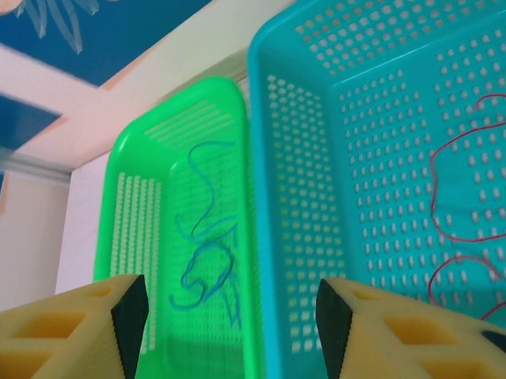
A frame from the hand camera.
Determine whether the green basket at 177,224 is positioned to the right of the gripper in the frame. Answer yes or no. no
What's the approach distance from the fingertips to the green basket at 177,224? around 35.1 centimeters
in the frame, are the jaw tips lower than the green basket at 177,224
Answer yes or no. yes
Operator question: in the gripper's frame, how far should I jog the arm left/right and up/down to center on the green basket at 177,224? left 7.9 centimeters and down 23.3 centimeters
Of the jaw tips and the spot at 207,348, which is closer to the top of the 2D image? the jaw tips
